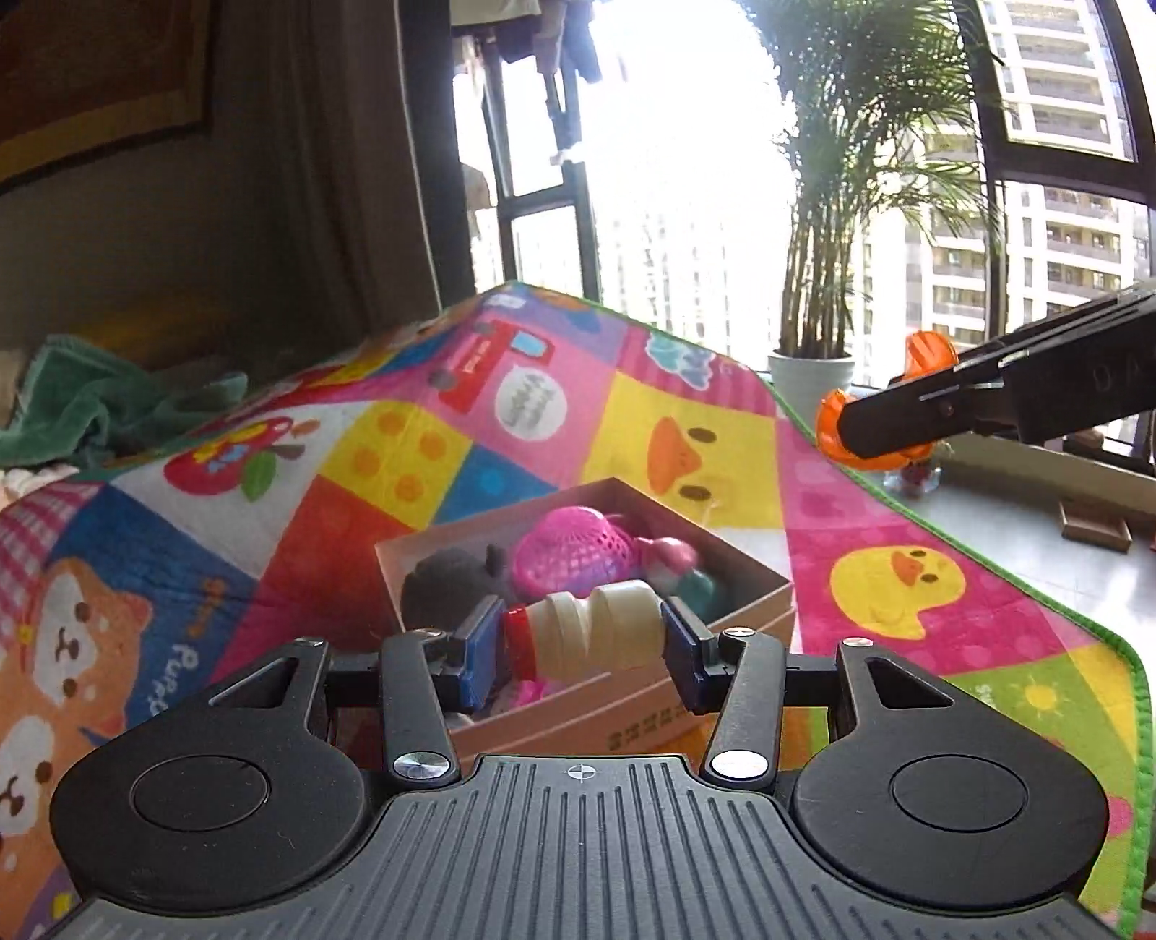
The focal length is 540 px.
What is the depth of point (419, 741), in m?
0.067
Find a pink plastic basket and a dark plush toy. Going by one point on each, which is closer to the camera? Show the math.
Pink plastic basket: pixel (576, 549), depth ~ 33.5 cm
Dark plush toy: pixel (447, 582), depth ~ 29.5 cm
Comparison: 29.5 < 33.5
Answer: dark plush toy
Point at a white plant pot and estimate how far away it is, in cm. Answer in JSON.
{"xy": [804, 383], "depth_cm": 166.2}
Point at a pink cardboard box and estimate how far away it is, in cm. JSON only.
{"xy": [632, 709], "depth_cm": 23.9}
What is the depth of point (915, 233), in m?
1.580
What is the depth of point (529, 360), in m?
0.548
